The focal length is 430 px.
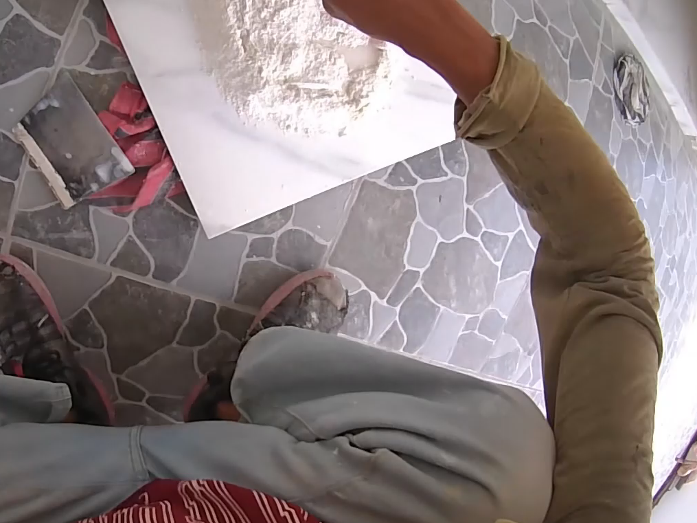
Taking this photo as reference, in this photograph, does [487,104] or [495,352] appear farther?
[495,352]

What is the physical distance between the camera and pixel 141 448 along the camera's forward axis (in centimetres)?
35.6

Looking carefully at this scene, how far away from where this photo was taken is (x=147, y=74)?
0.378 m

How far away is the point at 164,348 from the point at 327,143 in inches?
13.30

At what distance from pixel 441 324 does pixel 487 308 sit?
3.95 inches

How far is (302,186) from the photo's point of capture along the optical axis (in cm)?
49.6

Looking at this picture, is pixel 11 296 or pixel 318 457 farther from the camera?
pixel 11 296

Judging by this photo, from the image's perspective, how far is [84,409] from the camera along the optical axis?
0.409 meters

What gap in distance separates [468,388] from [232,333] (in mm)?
373

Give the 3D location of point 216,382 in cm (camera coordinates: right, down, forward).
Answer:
(-15.2, 14.4, 47.2)

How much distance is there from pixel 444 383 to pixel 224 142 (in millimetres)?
335

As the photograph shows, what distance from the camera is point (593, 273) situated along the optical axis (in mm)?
273

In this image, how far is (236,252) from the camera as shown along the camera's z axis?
0.514 meters

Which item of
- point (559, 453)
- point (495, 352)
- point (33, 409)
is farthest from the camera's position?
point (495, 352)

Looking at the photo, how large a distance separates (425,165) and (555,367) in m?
0.379

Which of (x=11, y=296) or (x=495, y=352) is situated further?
(x=495, y=352)

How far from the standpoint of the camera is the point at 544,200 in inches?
11.26

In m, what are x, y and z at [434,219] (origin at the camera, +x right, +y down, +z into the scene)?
(0.129, -0.062, 0.621)

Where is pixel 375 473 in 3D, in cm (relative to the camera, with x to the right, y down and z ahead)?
(2.1, 12.0, 22.3)

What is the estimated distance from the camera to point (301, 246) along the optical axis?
1.801 ft

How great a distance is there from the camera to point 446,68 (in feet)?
0.897

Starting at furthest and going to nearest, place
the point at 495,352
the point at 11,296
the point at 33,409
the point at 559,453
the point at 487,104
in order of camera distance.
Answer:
the point at 495,352 → the point at 11,296 → the point at 33,409 → the point at 487,104 → the point at 559,453

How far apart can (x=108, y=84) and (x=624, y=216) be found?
1.667 ft
